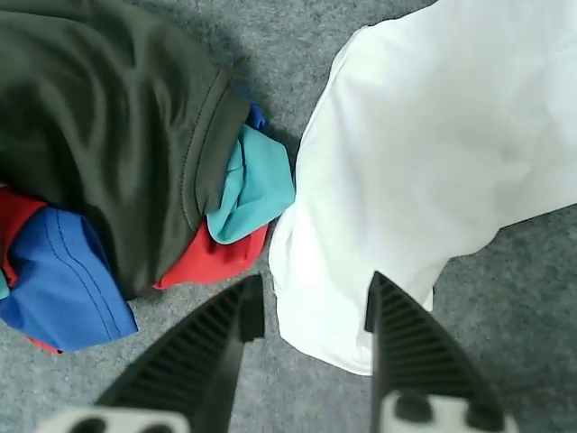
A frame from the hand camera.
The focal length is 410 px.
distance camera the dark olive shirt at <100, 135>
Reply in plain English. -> From the lens, the dark olive shirt at <100, 135> is about 19.6cm away.
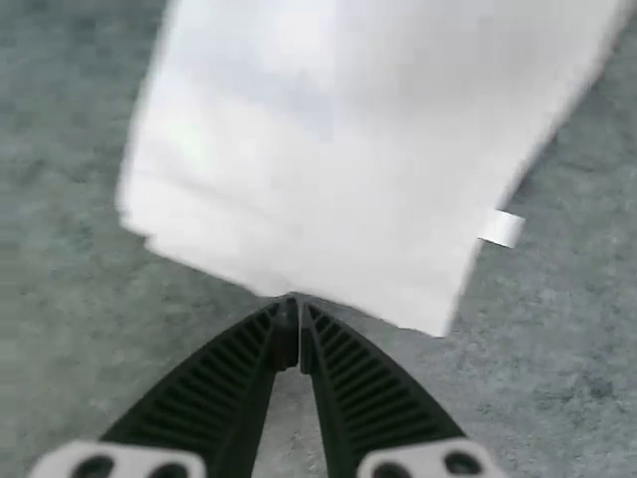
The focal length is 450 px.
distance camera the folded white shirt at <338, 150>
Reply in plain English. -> From the lens, the folded white shirt at <338, 150> is about 19.7cm away.
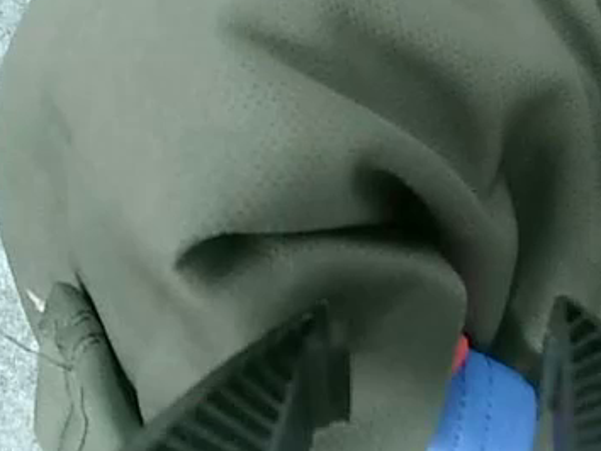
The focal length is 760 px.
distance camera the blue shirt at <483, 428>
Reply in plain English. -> From the lens, the blue shirt at <483, 428> is about 15.9cm away.
